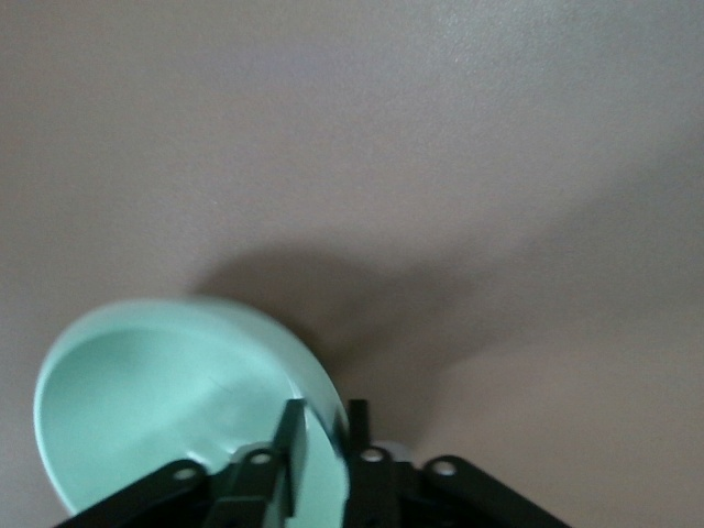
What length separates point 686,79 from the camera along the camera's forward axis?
6.36 inches

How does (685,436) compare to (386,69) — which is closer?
(386,69)

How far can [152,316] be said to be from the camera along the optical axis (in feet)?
0.62

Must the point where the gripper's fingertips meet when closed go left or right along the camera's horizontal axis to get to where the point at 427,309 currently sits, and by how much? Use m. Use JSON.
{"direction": "right", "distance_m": 0.044}

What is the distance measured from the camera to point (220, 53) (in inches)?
6.93

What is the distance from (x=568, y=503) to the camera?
8.32 inches

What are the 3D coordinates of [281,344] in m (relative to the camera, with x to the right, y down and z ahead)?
(-0.033, 0.035, 0.190)

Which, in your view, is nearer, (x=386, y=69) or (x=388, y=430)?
(x=386, y=69)

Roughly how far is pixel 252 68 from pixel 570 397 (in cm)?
20.4

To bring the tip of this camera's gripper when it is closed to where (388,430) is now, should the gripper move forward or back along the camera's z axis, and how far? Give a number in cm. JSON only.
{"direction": "forward", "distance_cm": 4.8}

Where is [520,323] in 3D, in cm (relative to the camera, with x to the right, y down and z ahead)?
(7.5, 2.6, 19.2)

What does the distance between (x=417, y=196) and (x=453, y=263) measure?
1.33 inches

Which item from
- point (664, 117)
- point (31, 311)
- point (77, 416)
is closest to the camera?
point (664, 117)

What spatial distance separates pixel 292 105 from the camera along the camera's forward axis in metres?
0.18

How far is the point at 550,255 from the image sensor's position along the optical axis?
0.601 ft

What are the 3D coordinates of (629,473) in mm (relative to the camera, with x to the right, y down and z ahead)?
(133, 101, 204)

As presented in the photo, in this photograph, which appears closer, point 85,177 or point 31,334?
point 85,177

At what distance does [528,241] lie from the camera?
7.18 inches

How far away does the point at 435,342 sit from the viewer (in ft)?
0.65

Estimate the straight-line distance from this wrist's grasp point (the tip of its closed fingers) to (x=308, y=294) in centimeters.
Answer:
5.9

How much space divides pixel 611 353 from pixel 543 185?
83 millimetres

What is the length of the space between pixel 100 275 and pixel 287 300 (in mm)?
94

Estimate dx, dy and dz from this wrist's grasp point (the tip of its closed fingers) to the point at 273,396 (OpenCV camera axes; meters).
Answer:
(-0.027, 0.001, 0.035)

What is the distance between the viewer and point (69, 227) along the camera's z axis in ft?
0.66

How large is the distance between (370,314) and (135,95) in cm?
14.2

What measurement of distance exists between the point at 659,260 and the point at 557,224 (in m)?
0.05

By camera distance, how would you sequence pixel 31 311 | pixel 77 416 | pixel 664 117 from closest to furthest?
pixel 664 117 → pixel 77 416 → pixel 31 311
